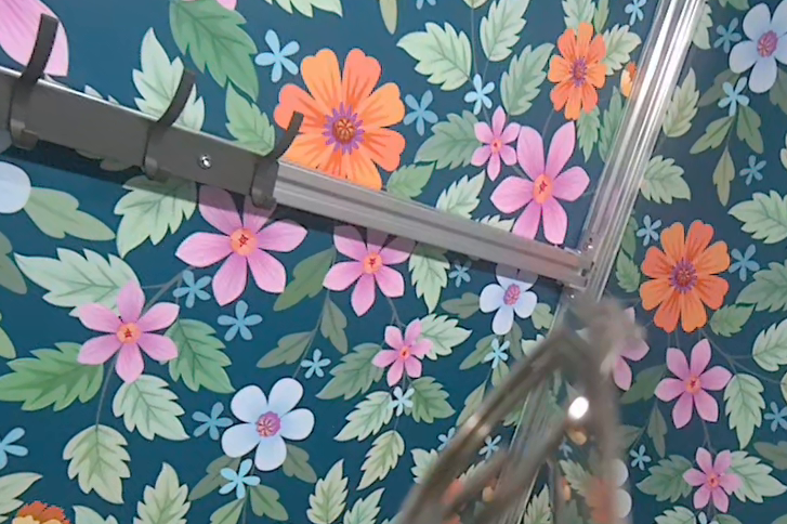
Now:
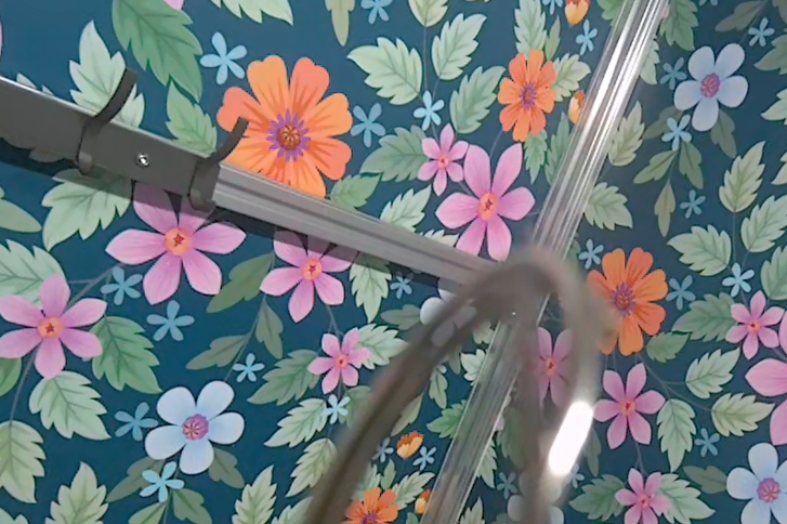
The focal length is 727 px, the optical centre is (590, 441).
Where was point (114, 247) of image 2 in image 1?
[183, 250]
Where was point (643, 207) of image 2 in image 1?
[701, 177]
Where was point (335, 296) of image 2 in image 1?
[395, 288]
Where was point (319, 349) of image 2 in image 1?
[383, 341]
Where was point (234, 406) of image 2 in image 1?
[303, 402]
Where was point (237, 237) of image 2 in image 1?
[299, 234]
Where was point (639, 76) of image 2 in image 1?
[691, 41]
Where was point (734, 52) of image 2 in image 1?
out of view
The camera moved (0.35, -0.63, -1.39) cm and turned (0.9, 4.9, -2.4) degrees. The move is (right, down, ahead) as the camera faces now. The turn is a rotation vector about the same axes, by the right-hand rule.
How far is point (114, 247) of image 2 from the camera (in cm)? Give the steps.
Same point in image 1: (183, 250)
Lens distortion: small, but non-square pixels can throw off triangulation
Depth by eye ≈ 56.5 cm
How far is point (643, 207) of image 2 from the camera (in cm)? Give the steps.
Same point in image 1: (701, 177)
Lens distortion: small, but non-square pixels can throw off triangulation
Depth by eye ≈ 84.9 cm
